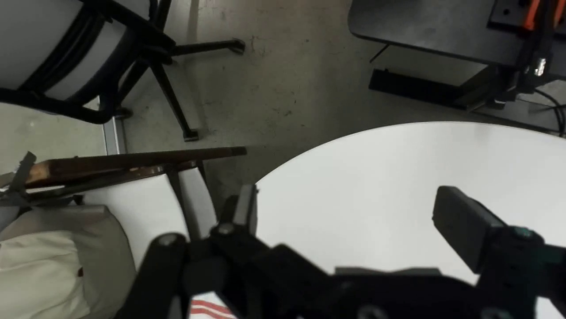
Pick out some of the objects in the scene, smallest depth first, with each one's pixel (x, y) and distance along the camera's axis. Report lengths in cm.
black desk: [458, 29], 39.1 cm
beige cushion: [70, 262], 71.5 cm
black office chair: [80, 60], 85.1 cm

